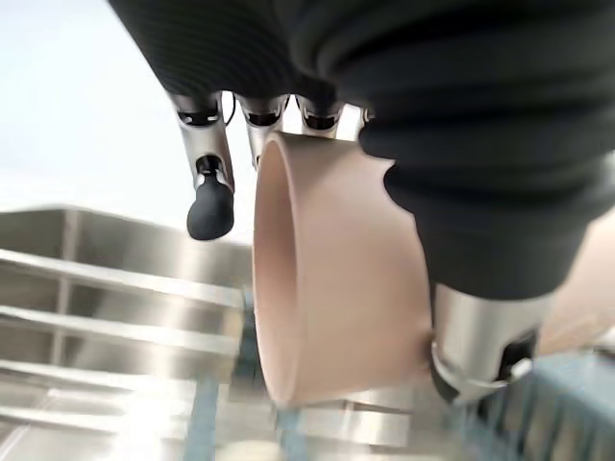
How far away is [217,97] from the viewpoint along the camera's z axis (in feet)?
0.408

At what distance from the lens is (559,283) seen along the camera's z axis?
0.183 ft

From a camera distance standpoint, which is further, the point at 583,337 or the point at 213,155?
the point at 213,155

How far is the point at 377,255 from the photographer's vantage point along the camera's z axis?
77mm

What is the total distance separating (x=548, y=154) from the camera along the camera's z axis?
43mm

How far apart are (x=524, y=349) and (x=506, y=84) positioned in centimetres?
5.3

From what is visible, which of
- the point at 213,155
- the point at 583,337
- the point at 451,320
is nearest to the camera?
the point at 451,320

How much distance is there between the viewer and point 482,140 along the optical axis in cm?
4.4

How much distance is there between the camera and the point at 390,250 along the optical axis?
0.078 metres

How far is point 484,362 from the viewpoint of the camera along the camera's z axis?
6.6 cm

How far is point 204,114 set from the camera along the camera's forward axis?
125 mm

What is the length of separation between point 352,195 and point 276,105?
0.062m

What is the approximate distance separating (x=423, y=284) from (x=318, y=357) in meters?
0.033

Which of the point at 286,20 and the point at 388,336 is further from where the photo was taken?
the point at 388,336

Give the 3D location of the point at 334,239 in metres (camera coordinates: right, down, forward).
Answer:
(0.006, -0.002, 0.078)

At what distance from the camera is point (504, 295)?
5.6cm

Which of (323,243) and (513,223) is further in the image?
(323,243)

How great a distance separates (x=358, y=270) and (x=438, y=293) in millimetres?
20

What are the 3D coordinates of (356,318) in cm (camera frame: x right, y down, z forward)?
(1.1, 1.8, 7.6)

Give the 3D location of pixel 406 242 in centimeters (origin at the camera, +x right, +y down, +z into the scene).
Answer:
(2.4, -0.1, 7.8)

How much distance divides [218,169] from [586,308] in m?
0.149

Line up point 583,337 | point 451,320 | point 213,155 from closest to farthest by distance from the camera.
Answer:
point 451,320
point 583,337
point 213,155

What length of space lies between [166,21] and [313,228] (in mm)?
56
